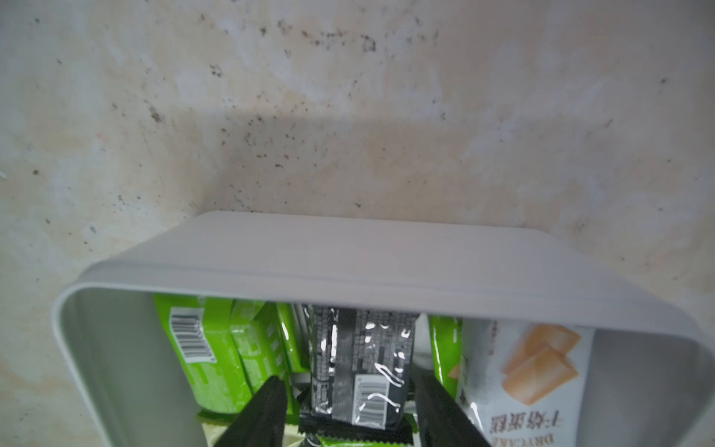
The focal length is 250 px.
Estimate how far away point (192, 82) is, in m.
0.100
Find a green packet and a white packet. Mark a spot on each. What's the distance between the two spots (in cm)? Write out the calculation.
Green packet: at (443, 354), depth ≈ 10.6 cm
White packet: at (525, 362), depth ≈ 9.1 cm
Gap across the image ≈ 2.5 cm
Depth gap = 10.6 - 9.1 = 1.5 cm
Distance = √(gap across the image² + depth gap²) = √(2.5² + 1.5²) = 2.9 cm
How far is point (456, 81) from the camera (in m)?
0.092
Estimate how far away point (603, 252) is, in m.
0.110
